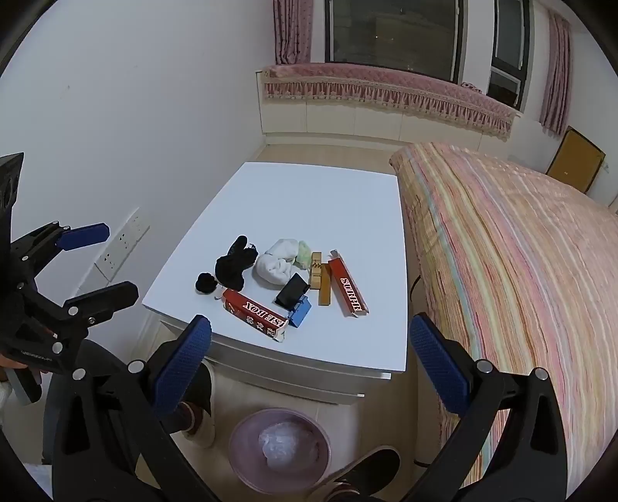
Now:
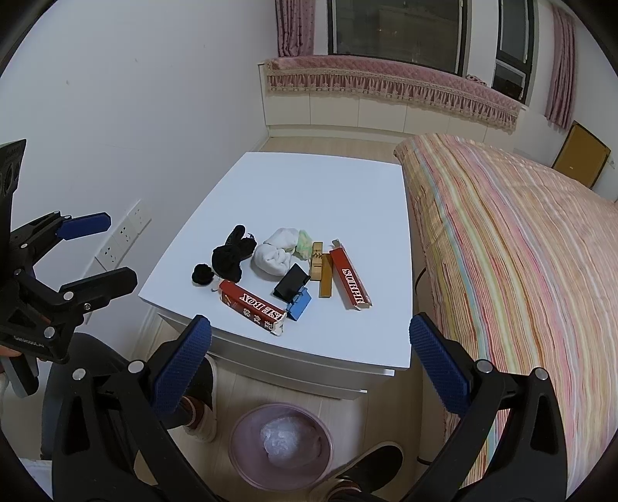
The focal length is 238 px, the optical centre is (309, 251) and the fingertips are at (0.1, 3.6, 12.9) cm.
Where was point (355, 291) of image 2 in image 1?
[353, 299]
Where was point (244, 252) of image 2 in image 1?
[246, 261]
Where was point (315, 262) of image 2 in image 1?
[314, 271]
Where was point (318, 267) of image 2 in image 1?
[317, 276]
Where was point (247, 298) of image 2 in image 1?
[250, 306]
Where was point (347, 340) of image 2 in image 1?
[345, 344]
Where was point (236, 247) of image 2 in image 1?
[239, 257]
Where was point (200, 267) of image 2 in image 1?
[203, 275]
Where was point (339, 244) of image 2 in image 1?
[337, 254]
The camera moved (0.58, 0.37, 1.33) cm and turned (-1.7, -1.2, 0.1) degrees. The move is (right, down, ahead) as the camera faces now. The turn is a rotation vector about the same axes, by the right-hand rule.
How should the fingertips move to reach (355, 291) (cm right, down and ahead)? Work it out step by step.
Match in image 1: (353, 299)
Lens distortion: small
Without the rotation = (353, 299) rotated by (1.7, 1.2, -0.1) degrees = (358, 292)
Disparity in x = 358 - 355 = 3 px, too small to triangulate
Depth ≈ 24.5 cm
Right of the camera ≈ 4.9 cm
Down from the camera ≈ 4.2 cm
Offset = (right, down, depth) - fingertips = (4.9, 4.2, 24.5) - (0.1, 3.6, 12.9) = (4.8, 0.6, 11.6) cm
Between the fingers? no
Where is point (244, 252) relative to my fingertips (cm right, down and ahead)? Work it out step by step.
Match in image 1: (246, 261)
Lens distortion: small
Without the rotation = (246, 261) rotated by (1.7, 1.2, -0.1) degrees = (251, 254)
Disparity in x = 251 - 244 = 7 px, too small to triangulate
Depth ≈ 28.3 cm
Right of the camera ≈ -7.9 cm
Down from the camera ≈ 0.1 cm
Offset = (right, down, depth) - fingertips = (-7.9, 0.1, 28.3) - (0.1, 3.6, 12.9) = (-8.0, -3.5, 15.4) cm
Between the fingers? no
